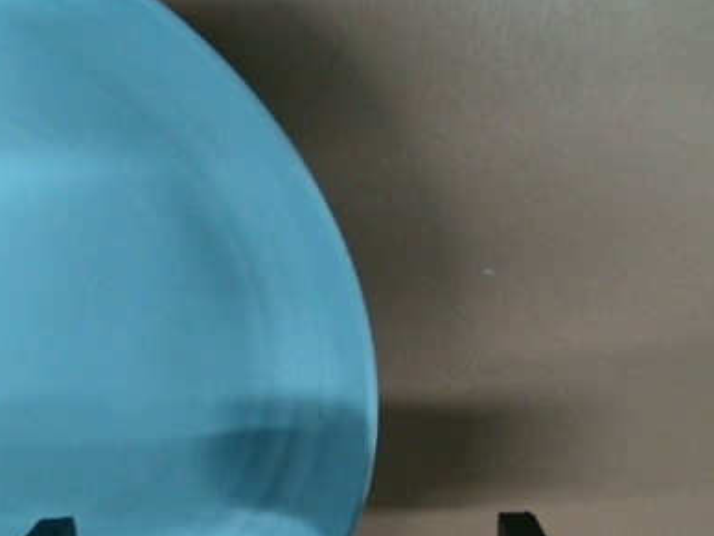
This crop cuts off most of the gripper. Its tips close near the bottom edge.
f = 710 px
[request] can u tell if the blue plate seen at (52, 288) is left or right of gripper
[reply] left
